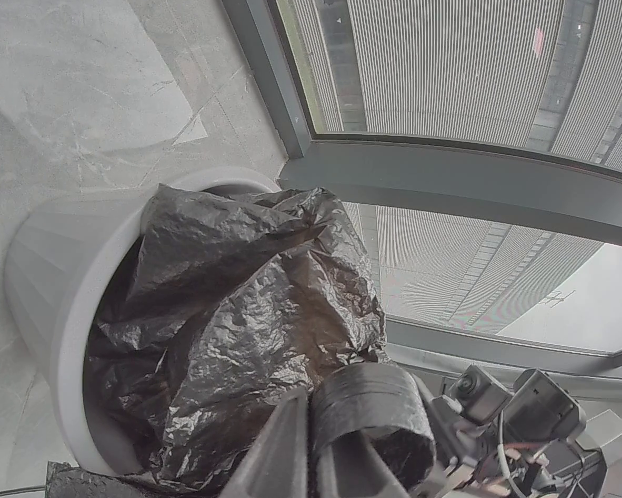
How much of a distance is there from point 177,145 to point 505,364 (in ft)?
7.22

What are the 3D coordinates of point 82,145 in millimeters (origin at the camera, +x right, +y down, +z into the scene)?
(-244, -112, 226)

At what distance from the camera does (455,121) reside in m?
0.49

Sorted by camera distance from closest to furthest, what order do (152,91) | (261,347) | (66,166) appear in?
(261,347) < (66,166) < (152,91)

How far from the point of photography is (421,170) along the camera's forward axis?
21.23 inches

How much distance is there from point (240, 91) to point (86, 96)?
0.29 metres

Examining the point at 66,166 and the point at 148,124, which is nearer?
the point at 66,166

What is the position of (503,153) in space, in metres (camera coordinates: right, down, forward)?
(0.425, -0.210, 0.508)

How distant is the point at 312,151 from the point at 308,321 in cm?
60.3

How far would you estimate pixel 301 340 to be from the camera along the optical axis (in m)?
0.10

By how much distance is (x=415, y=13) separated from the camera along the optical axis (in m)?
0.34

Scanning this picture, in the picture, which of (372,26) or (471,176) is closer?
(372,26)

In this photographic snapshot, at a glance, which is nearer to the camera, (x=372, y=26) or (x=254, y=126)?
(x=372, y=26)

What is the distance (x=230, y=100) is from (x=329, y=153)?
0.879 ft

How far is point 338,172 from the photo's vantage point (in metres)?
0.59

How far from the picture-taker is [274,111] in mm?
537

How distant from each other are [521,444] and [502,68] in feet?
1.78

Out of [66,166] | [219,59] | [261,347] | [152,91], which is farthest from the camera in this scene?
[219,59]

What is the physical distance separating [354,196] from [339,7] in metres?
0.38

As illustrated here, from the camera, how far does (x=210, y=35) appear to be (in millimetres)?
349

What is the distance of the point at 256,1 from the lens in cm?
36.2

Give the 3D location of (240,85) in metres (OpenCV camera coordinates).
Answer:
(-0.128, -0.301, 0.446)

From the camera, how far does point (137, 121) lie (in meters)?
0.28
